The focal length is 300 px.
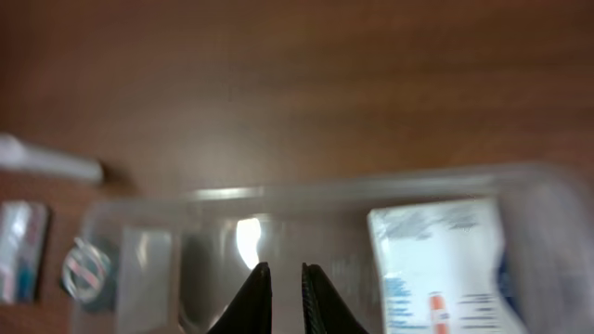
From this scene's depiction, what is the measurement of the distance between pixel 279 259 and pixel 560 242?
21.2 centimetres

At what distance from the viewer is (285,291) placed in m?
0.268

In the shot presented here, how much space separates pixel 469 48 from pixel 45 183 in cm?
54.4

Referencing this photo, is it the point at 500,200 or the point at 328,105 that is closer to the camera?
the point at 500,200

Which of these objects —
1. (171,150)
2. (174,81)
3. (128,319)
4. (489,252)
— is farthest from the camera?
(174,81)

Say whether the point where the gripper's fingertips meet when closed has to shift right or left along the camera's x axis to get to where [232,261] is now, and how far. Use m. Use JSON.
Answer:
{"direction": "left", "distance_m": 0.060}

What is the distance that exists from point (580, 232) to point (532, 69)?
0.417ft

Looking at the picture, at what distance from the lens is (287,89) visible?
1.029ft

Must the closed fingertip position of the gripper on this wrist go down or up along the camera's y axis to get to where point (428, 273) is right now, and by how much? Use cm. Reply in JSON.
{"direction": "down", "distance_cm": 3.5}

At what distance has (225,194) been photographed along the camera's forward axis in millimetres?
312

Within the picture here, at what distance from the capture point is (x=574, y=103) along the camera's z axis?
0.728ft

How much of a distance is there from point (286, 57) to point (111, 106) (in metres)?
0.256

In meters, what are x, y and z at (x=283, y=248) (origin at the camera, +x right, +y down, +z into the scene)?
(-0.010, 0.076, 0.277)

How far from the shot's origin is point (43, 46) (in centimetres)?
50.2

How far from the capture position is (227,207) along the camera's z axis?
1.009 feet

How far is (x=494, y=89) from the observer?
0.243 metres

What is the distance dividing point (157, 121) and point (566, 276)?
413 mm

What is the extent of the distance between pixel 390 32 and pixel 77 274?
413mm

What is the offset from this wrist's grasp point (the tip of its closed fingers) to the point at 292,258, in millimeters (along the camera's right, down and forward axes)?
(-1, 49, 177)

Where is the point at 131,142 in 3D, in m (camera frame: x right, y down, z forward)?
(-0.205, -0.030, 0.378)

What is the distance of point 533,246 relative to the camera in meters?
0.212

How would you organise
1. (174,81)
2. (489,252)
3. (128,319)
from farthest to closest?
(174,81) → (128,319) → (489,252)

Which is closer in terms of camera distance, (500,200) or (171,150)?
(500,200)

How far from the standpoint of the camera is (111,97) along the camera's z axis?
0.411 meters

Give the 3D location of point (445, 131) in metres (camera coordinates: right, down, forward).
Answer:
(0.126, -0.029, 0.250)

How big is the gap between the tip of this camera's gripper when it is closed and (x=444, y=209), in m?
0.145

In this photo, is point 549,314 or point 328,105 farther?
point 328,105
